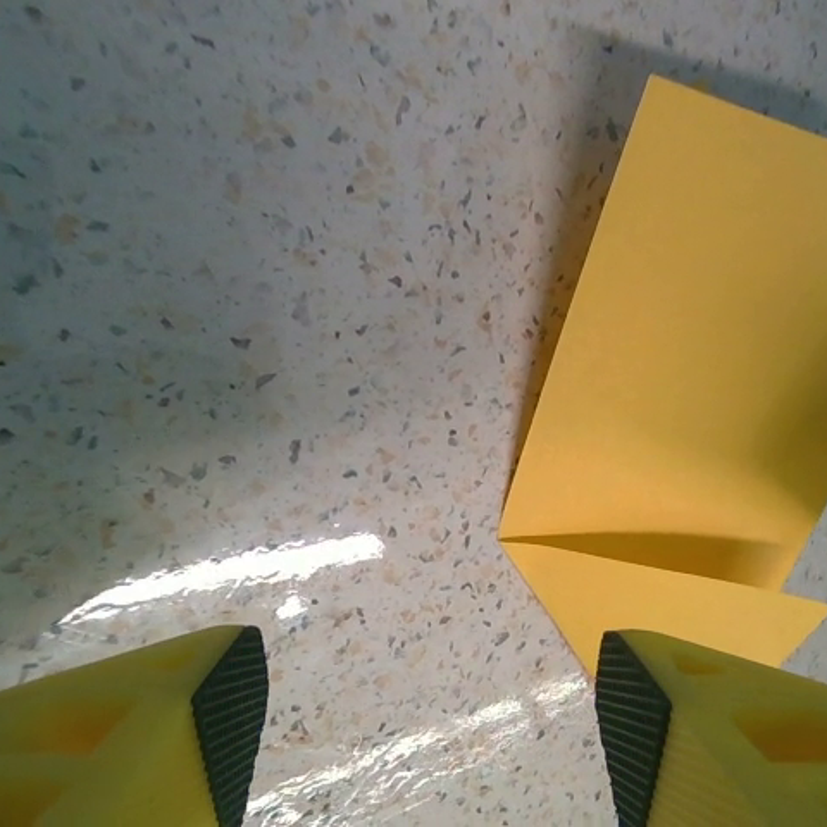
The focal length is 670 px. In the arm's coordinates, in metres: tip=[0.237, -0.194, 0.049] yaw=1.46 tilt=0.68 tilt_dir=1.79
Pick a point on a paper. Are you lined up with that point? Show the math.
Paper: pixel (715, 345)
Where the gripper would land if lowered vertically: (301, 552)
Error right in the picture: about 0.093 m
Error up in the picture: about 0.031 m
Picture right, in the arm's axes = (cos(yaw), sin(yaw)) = (cos(1.46), sin(1.46)) = (0.111, 0.994)
Picture up, in the arm's axes = (-sin(yaw), cos(yaw)) = (-0.994, 0.111)
Move = error right * picture right + error up * picture up = 0.093 * (0.111, 0.994) + 0.031 * (-0.994, 0.111) = (-0.020, 0.096) m
Target = tip + move = (0.237, -0.194) + (-0.020, 0.096) = (0.217, -0.098) m
Distance to move = sqrt((-0.020)^2 + 0.096^2) = 0.098 m
Lined up (within 0.02 m)? 0.098 >= 0.02, so no
